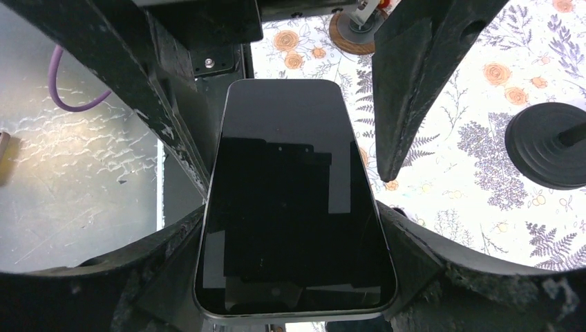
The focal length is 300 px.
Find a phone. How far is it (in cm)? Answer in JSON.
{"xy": [296, 264], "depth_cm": 10.5}
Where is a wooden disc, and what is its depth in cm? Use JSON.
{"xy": [354, 48], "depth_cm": 43.6}
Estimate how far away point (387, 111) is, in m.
0.139
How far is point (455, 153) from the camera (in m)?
0.381
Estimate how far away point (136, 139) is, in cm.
42.3
